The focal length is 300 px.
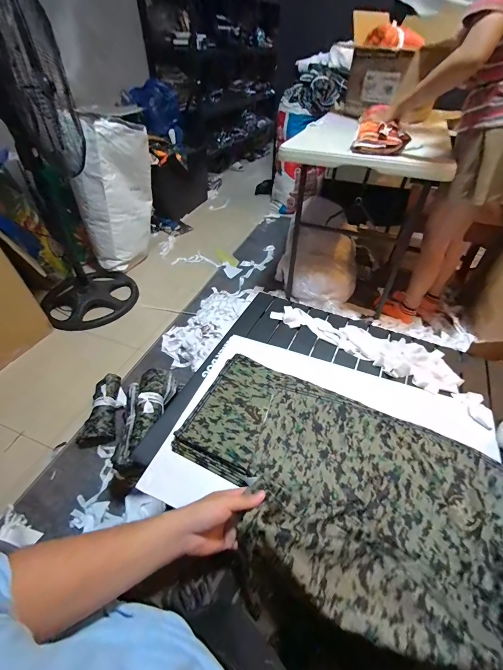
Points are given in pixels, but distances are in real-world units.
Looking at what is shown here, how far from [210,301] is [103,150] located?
89.9 centimetres

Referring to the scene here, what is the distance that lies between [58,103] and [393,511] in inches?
64.33

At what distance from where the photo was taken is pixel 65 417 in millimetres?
1214

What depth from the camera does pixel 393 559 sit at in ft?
1.457

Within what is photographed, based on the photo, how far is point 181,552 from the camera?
0.405 meters

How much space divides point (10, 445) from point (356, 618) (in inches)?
50.94

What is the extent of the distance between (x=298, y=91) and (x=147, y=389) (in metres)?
2.346

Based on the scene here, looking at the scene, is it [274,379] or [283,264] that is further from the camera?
[283,264]

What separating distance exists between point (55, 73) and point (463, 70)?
51.16 inches

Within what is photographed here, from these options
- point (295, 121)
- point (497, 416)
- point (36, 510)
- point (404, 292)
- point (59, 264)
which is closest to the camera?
point (497, 416)

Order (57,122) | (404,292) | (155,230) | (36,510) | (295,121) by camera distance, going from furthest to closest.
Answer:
(155,230)
(295,121)
(404,292)
(57,122)
(36,510)

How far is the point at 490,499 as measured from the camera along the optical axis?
0.528 metres

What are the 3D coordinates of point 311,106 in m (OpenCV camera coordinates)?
(0.430, -1.625, 2.118)

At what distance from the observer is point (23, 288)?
1.351 m

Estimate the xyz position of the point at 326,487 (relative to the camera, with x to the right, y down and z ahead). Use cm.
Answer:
(13.5, 27.4, 53.3)

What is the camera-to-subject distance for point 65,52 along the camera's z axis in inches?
73.49

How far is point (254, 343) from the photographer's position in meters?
0.802

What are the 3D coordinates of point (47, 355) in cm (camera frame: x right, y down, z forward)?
(-94.1, 9.2, 137.5)

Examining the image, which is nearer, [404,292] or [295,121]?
[404,292]

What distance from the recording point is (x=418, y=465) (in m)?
0.559

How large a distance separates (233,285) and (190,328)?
447 millimetres

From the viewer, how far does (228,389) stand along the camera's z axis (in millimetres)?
688
